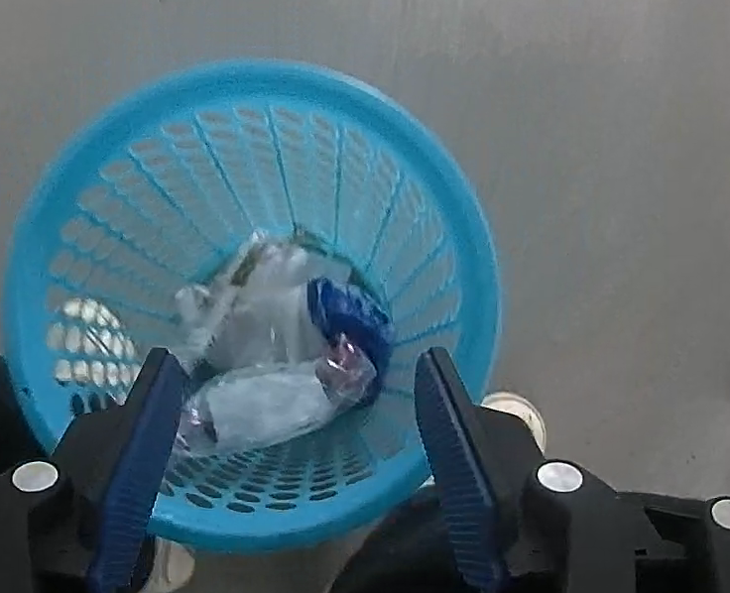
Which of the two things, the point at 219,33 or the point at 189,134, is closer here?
the point at 189,134

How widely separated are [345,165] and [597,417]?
0.349 meters

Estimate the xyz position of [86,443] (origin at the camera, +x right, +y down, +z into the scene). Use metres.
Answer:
(-0.044, 0.025, 0.091)

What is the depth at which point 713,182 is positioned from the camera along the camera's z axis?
589 millimetres

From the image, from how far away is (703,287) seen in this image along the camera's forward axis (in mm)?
571

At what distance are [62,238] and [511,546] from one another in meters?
0.338

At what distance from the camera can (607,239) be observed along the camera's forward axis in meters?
0.578

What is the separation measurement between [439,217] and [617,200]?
13.06 inches

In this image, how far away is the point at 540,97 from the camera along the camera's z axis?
600 millimetres

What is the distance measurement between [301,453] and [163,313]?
0.600ft

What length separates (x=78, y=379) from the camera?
34.6 cm

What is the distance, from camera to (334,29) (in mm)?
610

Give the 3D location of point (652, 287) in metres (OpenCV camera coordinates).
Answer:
(0.291, -0.002, 0.571)

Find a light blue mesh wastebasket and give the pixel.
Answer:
[123, 142]

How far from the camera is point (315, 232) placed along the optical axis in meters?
0.535

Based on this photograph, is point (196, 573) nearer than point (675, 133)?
Yes

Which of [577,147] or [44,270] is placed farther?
[577,147]

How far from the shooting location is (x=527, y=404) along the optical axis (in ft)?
1.724
